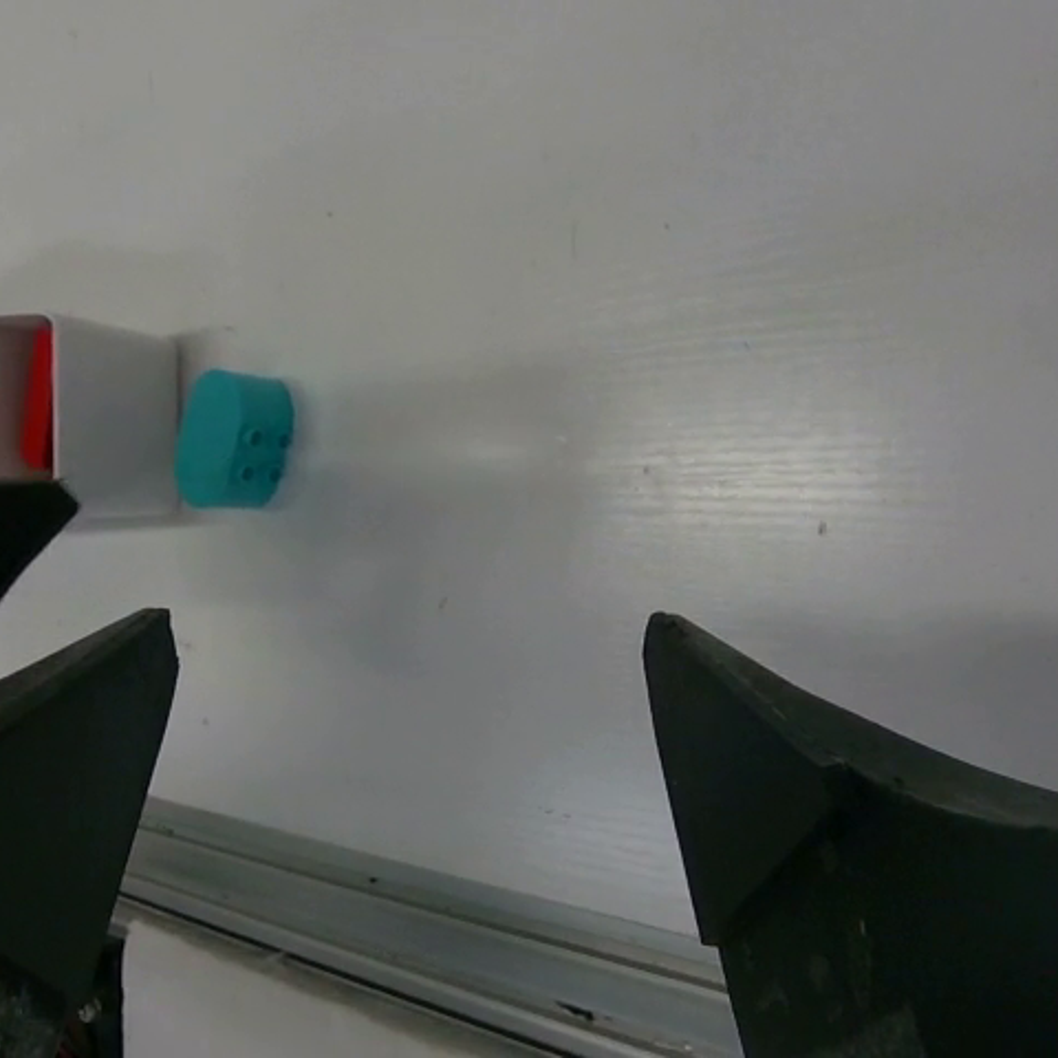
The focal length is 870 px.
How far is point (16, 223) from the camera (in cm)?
53.8
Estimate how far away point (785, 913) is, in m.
0.088
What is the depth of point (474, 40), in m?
0.338
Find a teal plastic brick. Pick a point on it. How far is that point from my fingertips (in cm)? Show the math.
Where the fingertips would meet: at (406, 634), depth ≈ 14.9 cm
Teal plastic brick: at (236, 424), depth ≈ 37.1 cm
Ahead = object depth - fingertip depth = 37.1 - 14.9 = 22.2 cm
Right of the fingertips ≈ -8.1 cm
Down from the fingertips ≈ -6.1 cm
Straight-line distance = √(ahead² + right² + down²) = √(22.2² + (-8.1)² + (-6.1)²) = 24.4 cm
